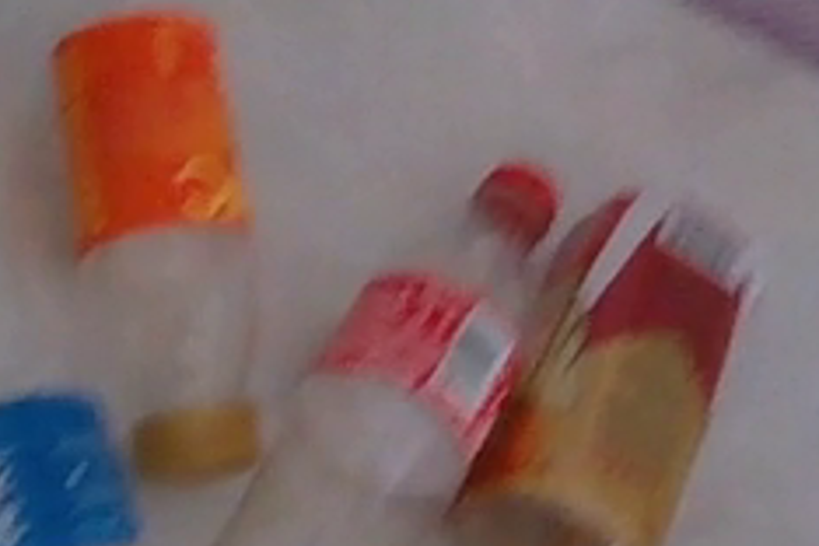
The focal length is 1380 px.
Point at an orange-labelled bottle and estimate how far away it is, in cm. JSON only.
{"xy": [155, 169], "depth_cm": 43.4}
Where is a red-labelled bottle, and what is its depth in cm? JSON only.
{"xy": [348, 502], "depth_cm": 43.2}
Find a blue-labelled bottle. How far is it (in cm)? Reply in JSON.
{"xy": [8, 502], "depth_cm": 36.8}
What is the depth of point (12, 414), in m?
0.378
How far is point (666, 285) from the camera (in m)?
0.482
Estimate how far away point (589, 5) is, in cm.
62.4
